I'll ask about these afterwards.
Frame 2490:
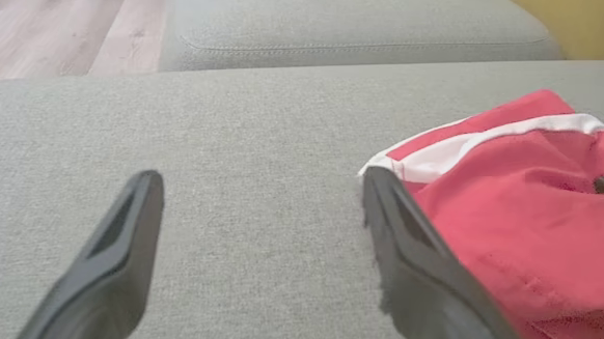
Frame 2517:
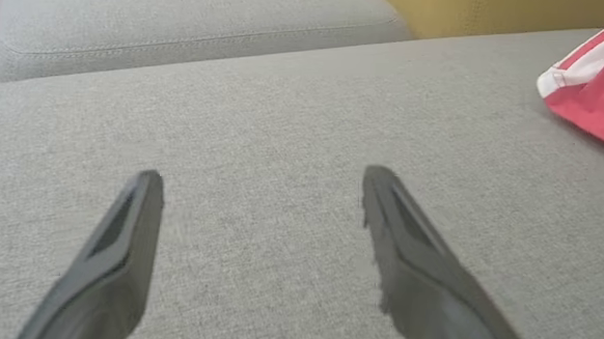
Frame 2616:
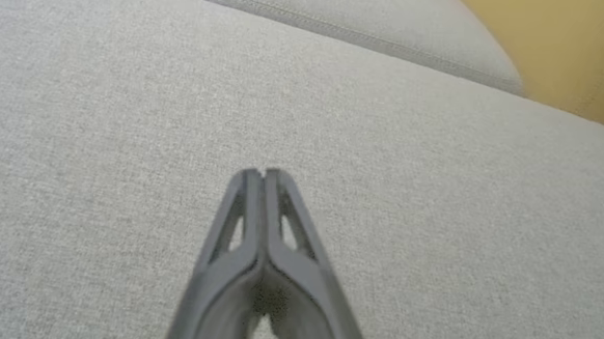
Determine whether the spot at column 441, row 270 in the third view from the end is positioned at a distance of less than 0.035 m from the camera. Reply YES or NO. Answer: NO
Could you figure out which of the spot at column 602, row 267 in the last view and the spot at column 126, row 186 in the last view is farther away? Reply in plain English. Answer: Farther: the spot at column 602, row 267 in the last view
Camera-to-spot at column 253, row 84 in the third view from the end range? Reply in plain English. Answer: Roughly 0.46 m.
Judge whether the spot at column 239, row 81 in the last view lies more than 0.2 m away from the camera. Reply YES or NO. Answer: YES
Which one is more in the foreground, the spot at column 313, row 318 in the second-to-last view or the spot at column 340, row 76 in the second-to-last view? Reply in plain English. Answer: That would be the spot at column 313, row 318 in the second-to-last view.
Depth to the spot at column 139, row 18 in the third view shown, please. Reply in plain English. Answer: Close to 0.41 m.
